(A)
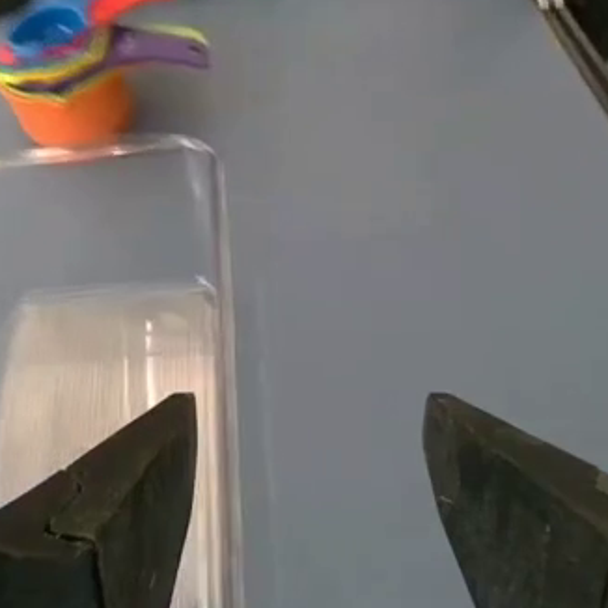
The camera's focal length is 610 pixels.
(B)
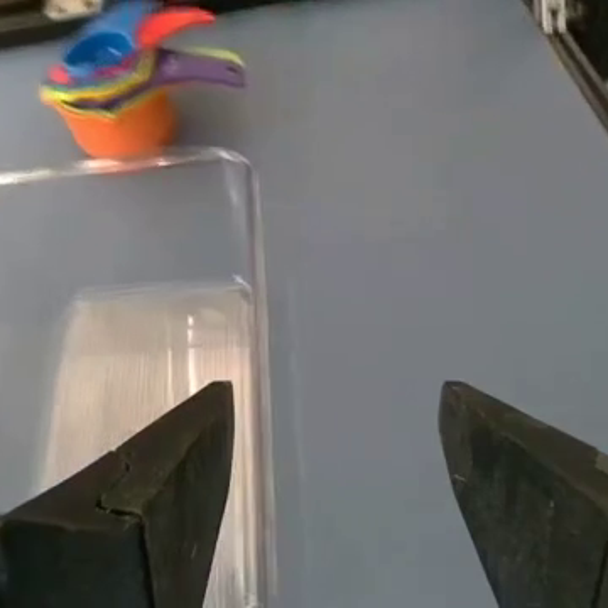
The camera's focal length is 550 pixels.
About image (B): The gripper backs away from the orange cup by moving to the right.
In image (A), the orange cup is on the left.
